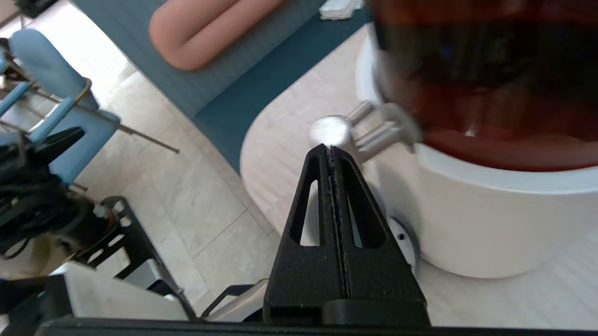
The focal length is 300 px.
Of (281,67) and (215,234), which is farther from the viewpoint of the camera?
(215,234)

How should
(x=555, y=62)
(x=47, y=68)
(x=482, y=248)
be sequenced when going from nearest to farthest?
1. (x=555, y=62)
2. (x=482, y=248)
3. (x=47, y=68)

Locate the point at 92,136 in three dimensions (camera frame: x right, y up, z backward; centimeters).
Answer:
(-97.6, 15.7, -140.9)

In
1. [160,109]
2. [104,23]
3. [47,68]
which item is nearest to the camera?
[104,23]

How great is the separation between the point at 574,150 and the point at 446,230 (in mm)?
120

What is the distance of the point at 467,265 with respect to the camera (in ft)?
0.966

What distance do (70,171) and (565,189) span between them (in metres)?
1.727

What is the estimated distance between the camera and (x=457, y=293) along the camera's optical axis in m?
0.338

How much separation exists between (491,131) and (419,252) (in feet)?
0.708

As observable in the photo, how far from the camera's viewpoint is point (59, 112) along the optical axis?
49.67 inches

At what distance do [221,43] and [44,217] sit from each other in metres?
0.785

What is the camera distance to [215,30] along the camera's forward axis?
1.035 metres

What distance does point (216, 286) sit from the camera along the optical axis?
4.222 ft

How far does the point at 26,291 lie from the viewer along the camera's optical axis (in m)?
0.280

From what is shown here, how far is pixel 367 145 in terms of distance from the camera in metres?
0.193

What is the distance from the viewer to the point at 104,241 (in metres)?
0.608

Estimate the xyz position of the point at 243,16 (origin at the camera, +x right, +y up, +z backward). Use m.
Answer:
(-0.201, 0.540, -1.057)

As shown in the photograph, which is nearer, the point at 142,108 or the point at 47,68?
the point at 47,68

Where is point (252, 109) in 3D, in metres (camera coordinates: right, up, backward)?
(-0.169, 0.212, -1.066)

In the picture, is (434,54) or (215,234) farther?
(215,234)

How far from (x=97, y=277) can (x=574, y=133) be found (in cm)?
44.8

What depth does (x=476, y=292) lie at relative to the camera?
332mm

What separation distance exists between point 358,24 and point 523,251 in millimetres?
1044
